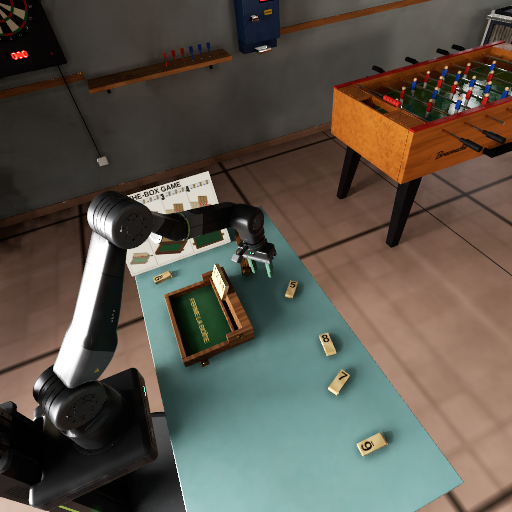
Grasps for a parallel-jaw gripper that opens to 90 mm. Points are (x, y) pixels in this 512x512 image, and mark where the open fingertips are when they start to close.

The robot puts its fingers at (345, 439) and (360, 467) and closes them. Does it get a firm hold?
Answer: No

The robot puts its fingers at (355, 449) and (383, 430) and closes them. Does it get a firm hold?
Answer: Yes

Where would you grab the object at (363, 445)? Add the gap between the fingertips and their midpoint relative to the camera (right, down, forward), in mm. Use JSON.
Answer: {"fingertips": [[365, 432], [378, 455]], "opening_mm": 55, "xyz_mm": [294, 475, 864]}

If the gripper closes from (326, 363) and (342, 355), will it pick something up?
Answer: No

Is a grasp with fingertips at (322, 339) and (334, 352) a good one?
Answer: No

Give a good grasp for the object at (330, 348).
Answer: [[319, 346], [336, 341]]

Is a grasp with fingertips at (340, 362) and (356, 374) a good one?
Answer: No

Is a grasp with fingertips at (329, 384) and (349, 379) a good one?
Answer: No

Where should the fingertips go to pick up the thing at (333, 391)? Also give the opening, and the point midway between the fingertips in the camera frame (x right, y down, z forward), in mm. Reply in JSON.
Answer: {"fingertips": [[330, 376], [348, 387]], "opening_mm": 56, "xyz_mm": [240, 362, 981]}

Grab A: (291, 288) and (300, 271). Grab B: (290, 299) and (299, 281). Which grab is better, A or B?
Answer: B

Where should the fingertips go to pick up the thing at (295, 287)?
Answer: [[283, 287], [299, 290]]

